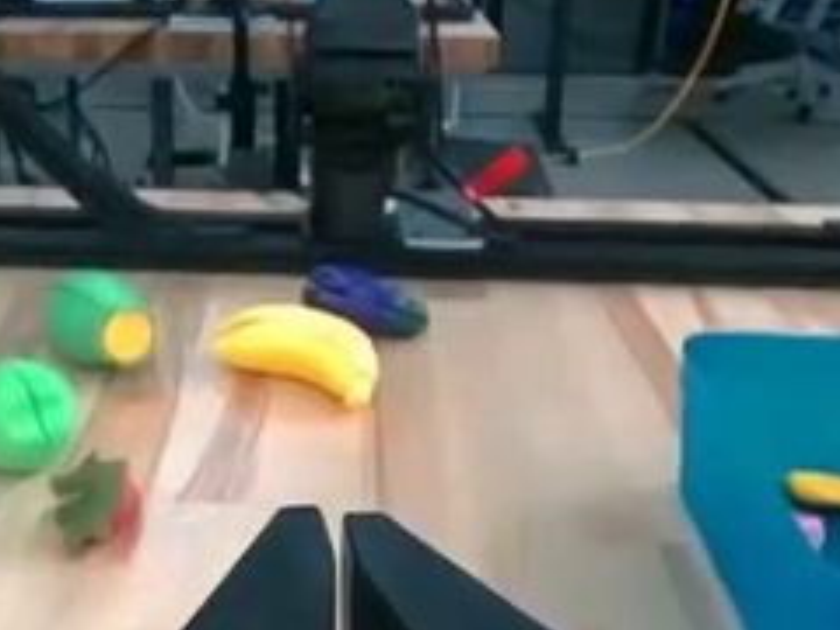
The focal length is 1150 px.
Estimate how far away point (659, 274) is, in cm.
72.6
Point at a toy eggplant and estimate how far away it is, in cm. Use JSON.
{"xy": [348, 292], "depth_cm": 64.9}
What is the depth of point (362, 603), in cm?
8.9
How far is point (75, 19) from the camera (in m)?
1.789
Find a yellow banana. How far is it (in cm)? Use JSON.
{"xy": [838, 491], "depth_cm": 47.2}
